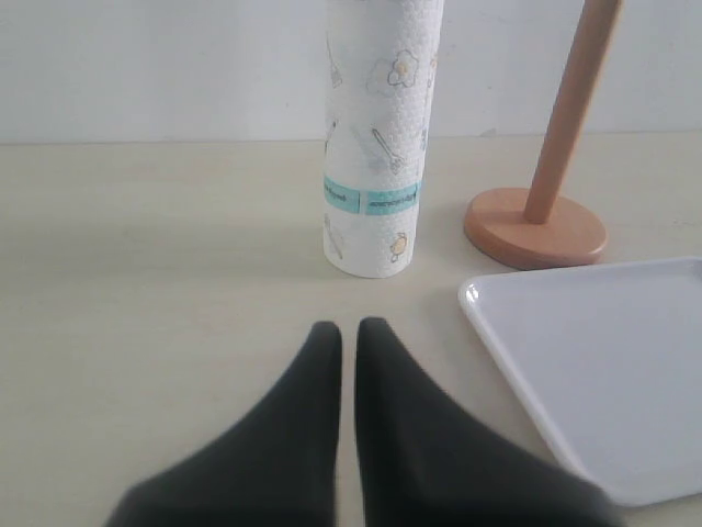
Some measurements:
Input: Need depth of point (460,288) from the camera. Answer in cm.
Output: 42.8 cm from the camera.
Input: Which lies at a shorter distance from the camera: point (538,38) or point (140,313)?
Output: It looks like point (140,313) is nearer.
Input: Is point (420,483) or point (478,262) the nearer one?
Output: Point (420,483) is in front.
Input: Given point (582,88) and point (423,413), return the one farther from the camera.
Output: Point (582,88) is further.
